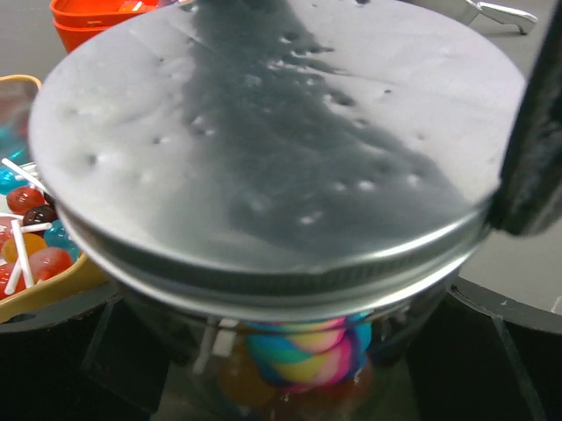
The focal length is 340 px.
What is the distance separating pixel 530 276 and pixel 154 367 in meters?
0.16

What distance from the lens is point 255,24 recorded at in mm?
72

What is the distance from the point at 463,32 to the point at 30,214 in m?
0.17

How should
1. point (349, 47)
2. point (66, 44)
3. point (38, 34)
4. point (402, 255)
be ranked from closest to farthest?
point (402, 255) < point (349, 47) < point (66, 44) < point (38, 34)

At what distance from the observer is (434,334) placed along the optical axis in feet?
0.33

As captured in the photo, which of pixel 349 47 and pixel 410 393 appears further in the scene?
pixel 410 393

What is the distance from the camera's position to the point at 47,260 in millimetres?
132

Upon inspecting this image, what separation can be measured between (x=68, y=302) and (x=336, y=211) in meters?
0.08

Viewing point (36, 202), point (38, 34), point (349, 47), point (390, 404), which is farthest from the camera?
point (38, 34)

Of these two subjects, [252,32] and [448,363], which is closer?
[252,32]

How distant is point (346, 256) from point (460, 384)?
70 millimetres

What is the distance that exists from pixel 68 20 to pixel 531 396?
0.26m

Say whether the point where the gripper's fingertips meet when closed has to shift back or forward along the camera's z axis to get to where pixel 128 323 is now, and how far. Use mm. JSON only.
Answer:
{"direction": "back", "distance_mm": 55}

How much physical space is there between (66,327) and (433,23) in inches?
3.91

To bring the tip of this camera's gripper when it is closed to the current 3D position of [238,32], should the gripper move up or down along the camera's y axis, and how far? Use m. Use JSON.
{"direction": "up", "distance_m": 0.056}

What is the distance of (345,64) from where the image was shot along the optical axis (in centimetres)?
6.5

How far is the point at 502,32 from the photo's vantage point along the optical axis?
32.0 cm

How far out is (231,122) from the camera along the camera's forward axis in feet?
0.18

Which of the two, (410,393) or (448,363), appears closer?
(448,363)

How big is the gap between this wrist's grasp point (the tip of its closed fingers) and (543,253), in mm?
119

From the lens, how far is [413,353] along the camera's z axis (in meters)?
0.12

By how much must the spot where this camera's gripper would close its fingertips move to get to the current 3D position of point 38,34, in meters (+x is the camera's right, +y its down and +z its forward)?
(-0.221, -0.176, 0.153)

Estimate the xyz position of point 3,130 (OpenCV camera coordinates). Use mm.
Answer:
(-136, -39, 163)

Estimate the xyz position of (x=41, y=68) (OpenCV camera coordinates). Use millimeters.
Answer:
(-188, -110, 262)

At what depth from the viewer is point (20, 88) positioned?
153mm

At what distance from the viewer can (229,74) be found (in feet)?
0.20

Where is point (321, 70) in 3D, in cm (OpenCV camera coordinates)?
(0.7, -2.6, 6.3)
